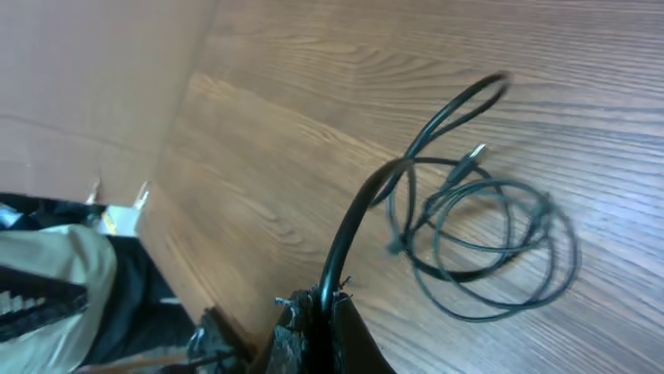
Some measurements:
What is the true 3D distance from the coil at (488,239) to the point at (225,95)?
approximately 56.2cm

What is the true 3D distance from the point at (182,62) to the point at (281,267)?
approximately 56.9cm

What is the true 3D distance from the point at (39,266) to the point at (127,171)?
approximately 25.4cm

